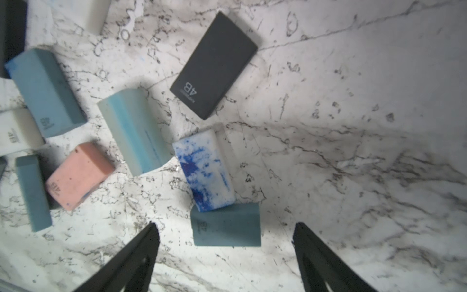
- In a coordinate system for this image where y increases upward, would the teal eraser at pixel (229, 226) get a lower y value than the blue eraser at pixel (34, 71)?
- Yes.
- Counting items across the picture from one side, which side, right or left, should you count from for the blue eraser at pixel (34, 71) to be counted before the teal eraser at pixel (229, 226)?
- Left.
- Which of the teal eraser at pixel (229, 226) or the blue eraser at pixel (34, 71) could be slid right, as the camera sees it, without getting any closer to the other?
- The teal eraser.
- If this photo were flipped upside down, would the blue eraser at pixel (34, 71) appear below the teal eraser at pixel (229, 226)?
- Yes.
